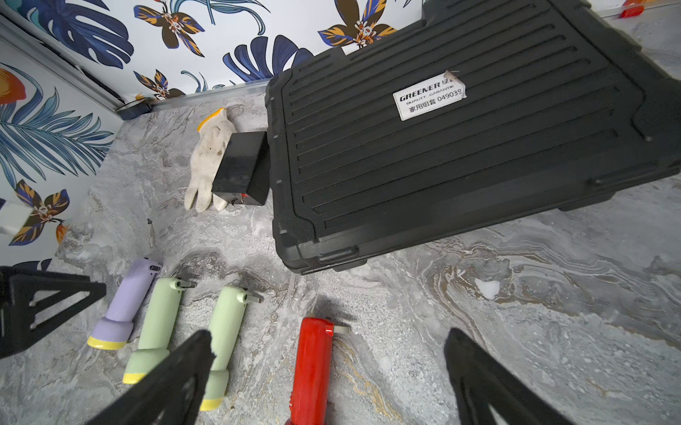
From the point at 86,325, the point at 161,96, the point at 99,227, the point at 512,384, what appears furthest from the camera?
the point at 161,96

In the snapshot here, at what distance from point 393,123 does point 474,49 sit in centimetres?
11.3

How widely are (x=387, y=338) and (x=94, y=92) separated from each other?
2.839 ft

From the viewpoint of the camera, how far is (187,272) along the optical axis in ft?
1.238

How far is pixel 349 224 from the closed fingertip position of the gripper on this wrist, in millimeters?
142

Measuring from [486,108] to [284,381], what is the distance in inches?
13.48

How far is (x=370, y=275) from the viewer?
0.284 m

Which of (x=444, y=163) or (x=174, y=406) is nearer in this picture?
(x=174, y=406)

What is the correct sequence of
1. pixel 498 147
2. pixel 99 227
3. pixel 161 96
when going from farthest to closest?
pixel 161 96, pixel 99 227, pixel 498 147

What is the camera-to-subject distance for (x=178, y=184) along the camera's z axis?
0.463 meters

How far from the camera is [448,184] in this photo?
21.4 cm

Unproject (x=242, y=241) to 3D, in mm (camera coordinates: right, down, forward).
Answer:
(-133, 47, 364)

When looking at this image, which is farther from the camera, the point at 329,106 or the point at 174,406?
the point at 329,106

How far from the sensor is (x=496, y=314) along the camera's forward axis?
0.757 feet

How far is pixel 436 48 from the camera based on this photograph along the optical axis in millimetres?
272

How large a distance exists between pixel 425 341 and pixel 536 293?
11.2 cm

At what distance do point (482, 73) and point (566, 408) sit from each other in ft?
0.941

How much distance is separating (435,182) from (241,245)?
11.10 inches

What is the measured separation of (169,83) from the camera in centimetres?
59.1

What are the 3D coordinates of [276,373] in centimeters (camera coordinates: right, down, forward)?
(-6.3, 18.1, 27.8)

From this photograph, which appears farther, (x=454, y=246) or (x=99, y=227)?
(x=99, y=227)

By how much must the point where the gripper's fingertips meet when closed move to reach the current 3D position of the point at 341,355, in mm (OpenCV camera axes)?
(12, 101, 168)

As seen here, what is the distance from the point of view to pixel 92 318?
412mm

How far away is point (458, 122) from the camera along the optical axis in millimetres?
231

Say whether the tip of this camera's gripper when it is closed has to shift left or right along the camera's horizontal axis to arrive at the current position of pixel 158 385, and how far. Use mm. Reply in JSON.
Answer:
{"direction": "left", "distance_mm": 47}

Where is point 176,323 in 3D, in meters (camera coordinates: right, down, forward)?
(-0.225, 0.159, 0.349)

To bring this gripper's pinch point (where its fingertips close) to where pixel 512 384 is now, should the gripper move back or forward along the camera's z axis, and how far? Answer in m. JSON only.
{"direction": "back", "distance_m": 0.027}
